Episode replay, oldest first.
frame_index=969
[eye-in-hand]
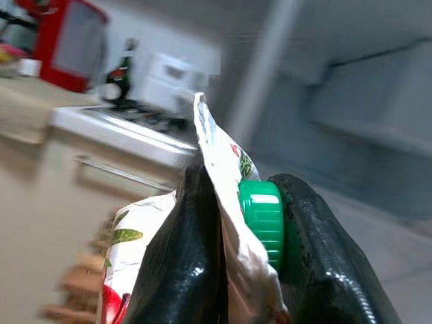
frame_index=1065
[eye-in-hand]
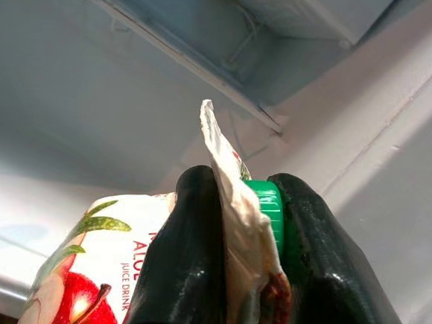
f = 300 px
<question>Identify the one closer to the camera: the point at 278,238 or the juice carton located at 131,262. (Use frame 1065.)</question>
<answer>point at 278,238</answer>
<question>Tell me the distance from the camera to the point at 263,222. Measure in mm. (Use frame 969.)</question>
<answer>72</answer>
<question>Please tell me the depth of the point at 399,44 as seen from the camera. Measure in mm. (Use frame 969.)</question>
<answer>351</answer>
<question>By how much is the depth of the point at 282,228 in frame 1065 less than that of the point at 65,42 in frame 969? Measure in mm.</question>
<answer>816</answer>
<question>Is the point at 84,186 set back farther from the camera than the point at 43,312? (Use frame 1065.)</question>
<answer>yep</answer>
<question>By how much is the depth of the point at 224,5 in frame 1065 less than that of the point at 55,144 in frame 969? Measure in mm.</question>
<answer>189</answer>
